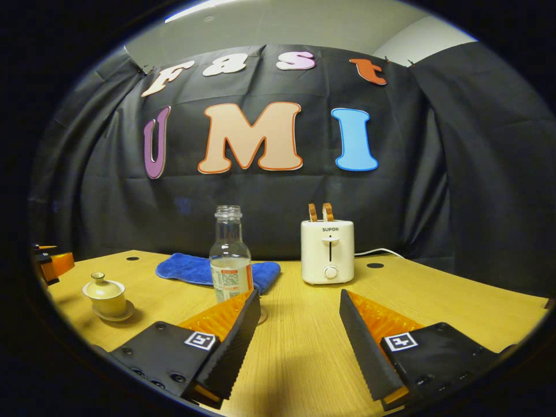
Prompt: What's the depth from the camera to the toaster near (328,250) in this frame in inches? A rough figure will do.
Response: 15 inches

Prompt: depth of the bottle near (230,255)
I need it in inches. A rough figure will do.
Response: 10 inches

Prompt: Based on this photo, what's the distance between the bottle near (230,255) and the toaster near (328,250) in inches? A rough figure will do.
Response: 9 inches

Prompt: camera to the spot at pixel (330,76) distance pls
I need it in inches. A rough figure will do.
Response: 24 inches

